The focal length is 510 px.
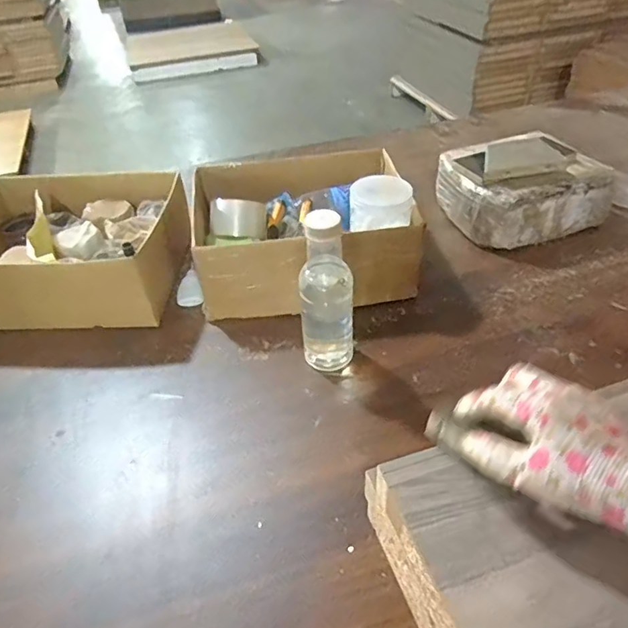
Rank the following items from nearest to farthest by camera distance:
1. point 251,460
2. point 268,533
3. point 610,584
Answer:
point 610,584 → point 268,533 → point 251,460

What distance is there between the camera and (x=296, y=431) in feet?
1.943

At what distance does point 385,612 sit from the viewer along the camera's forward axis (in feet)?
1.476

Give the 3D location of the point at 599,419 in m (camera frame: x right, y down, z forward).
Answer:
(0.195, 0.072, 0.351)

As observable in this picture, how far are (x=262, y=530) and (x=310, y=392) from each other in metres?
0.180

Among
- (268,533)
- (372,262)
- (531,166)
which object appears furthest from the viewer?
(531,166)

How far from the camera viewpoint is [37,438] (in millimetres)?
589

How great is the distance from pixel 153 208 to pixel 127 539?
513mm

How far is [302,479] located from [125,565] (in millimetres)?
187

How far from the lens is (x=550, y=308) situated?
0.726 metres

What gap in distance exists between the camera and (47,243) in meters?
0.731

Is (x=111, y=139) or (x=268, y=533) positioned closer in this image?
(x=268, y=533)

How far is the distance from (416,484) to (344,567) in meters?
0.135

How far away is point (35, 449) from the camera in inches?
22.79

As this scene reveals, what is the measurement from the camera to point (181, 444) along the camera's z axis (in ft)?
1.911

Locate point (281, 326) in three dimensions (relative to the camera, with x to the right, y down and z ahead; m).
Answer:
(-0.046, 0.018, 0.728)

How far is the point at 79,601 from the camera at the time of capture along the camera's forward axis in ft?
1.520

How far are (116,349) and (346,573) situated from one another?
0.419 meters

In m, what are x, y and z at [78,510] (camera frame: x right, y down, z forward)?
(-0.241, 0.202, 0.525)

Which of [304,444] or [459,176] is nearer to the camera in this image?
[304,444]

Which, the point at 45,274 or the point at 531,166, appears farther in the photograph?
the point at 531,166

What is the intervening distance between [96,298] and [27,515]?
276 mm

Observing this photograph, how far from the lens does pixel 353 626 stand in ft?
1.457
